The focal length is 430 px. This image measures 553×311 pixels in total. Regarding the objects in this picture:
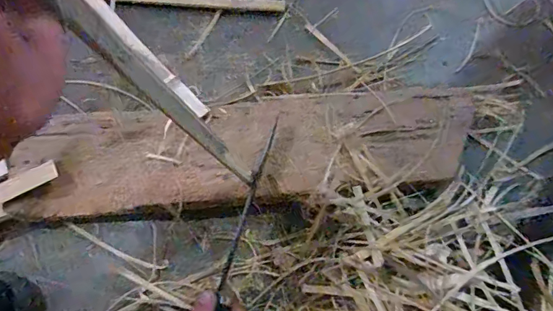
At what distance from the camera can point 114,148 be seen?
50.8 cm

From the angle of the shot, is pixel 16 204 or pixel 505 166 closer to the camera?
pixel 16 204

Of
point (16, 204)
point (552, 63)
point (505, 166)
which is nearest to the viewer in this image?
point (16, 204)

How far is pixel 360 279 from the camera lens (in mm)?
469

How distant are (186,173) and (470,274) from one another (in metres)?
0.329

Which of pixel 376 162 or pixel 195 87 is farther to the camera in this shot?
pixel 195 87

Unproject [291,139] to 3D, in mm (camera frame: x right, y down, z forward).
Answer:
(18, -19, 507)

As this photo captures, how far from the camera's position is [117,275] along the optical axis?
49.7 centimetres

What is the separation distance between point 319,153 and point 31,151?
13.12 inches

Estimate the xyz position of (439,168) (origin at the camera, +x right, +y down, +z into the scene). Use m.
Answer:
(0.190, 0.015, 0.498)

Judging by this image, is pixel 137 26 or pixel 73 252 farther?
pixel 137 26

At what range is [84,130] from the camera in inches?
19.91

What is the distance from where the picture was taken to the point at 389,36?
610 mm

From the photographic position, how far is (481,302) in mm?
451

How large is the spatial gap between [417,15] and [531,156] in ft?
0.824

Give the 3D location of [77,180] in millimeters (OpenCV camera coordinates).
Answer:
(-231, 29, 497)

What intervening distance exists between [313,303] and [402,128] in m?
0.226

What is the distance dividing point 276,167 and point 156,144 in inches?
5.68

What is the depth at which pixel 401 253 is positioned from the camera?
469mm

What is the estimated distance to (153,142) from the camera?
19.88 inches

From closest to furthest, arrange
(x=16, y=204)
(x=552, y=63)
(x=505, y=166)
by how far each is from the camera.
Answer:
(x=16, y=204)
(x=505, y=166)
(x=552, y=63)

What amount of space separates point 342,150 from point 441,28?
0.271 metres

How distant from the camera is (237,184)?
1.621ft
